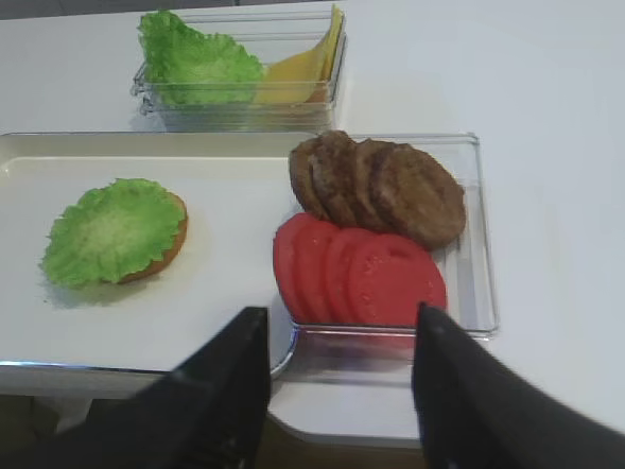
Operator: gripper pushed 0.2 metres where it points... still short of the brown meat patties at (382, 189)? (yes/no)
Robot: yes
Operator: What distance along the pointing axis separates the jaws from the round red tomato slices at (360, 271)?
Robot: 0.220 metres
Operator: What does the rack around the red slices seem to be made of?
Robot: It seems to be made of shiny metal wire.
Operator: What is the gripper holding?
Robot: The gripper does not appear to be holding anything.
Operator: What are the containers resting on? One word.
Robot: Table
Operator: What's the horizontal offset of the round red tomato slices at (360, 271) from the tool tip in this view?
Robot: right 0.014 metres
Operator: Identify whether the brown meat patties at (382, 189) is left or right of the gripper in the image.
Robot: right
